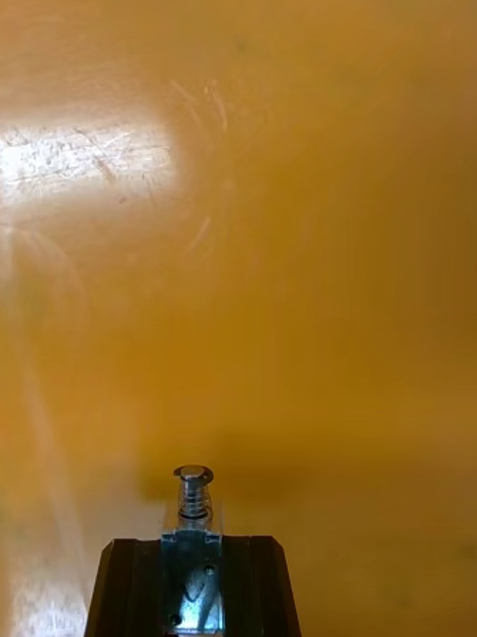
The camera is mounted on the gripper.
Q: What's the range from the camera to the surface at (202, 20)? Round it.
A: 9 cm.
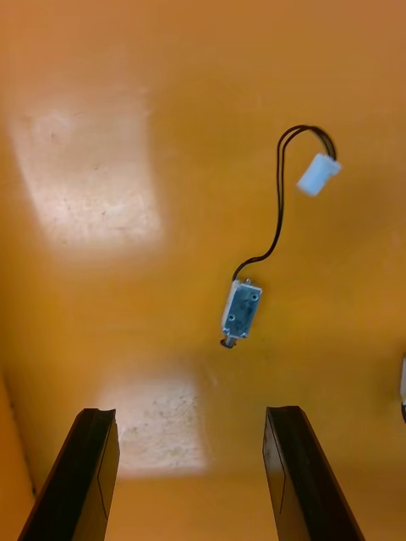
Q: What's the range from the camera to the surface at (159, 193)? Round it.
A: 13 cm.
